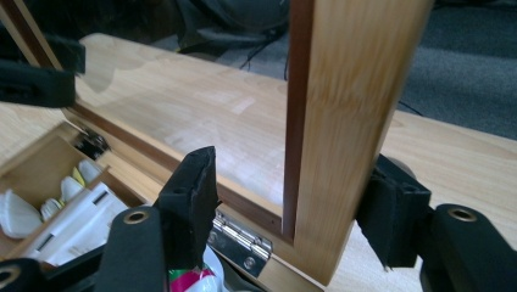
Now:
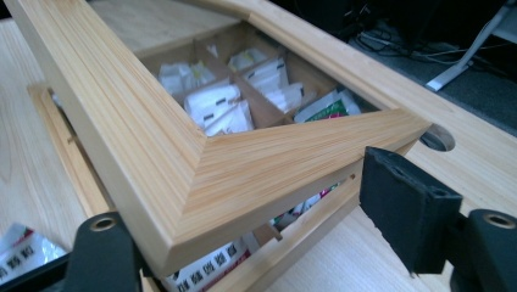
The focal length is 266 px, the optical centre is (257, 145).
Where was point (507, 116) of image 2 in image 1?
[481, 44]
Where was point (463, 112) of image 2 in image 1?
[417, 120]
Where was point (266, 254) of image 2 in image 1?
out of view
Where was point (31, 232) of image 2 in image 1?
out of view
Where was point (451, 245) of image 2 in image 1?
on the gripper
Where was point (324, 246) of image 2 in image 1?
out of view
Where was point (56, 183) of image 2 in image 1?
out of view
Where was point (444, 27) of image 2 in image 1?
out of view
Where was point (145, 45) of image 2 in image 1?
out of view
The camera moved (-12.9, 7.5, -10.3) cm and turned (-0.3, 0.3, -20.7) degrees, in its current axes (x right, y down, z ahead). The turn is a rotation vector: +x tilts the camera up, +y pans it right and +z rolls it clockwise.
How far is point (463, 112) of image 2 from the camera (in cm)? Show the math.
Same point in image 1: (417, 120)
Lens distortion: small
Corrected for the turn = (417, 120) rotated by (0.3, -0.3, 20.7) degrees = (414, 176)
Disparity in y = 176 − 112 = 64 px
Pixels from centre = 176 − 145 = 31 px
Depth = (focal length × move down − pixels from centre × move ahead) / disparity = (266 × 7.5 − 31 × (-10.3)) / 64 = (1995 − (-319.3)) / 64 = 2314.3 / 64 = 36.2 cm
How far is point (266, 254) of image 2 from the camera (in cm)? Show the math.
Same point in image 1: out of view, so can't triangulate
Depth ≈ 14.5 cm
